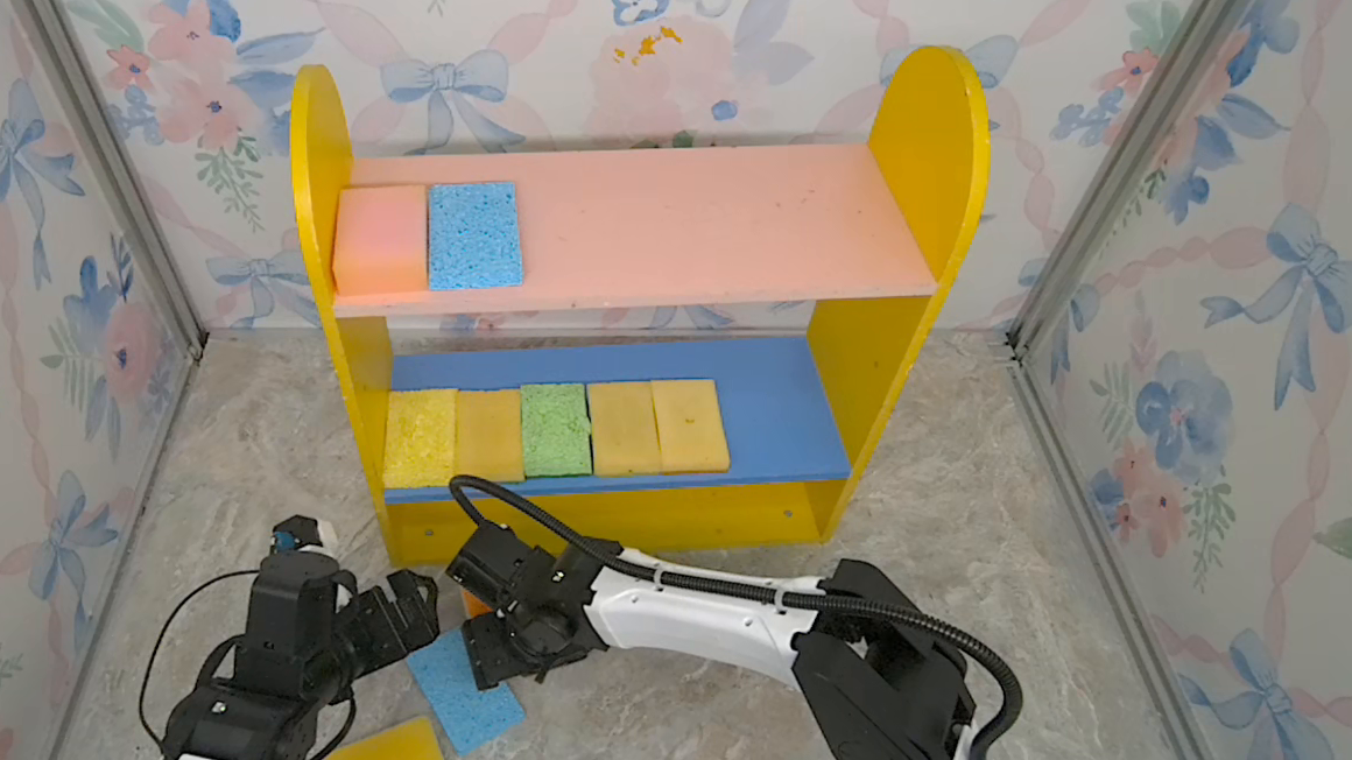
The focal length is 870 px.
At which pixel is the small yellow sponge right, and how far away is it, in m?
(690, 429), 0.923 m
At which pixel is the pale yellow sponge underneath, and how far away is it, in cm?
(626, 435), 91.9 cm
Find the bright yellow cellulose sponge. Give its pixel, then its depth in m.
(420, 423), 0.931 m
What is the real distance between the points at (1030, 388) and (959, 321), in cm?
13.5
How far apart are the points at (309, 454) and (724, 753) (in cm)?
61.1
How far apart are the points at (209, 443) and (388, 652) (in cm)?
52.4
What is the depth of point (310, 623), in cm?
62.9
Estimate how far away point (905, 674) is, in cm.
56.2
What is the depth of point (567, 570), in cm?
68.7
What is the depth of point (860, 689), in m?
0.518
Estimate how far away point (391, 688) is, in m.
0.908
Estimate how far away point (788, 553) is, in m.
1.018
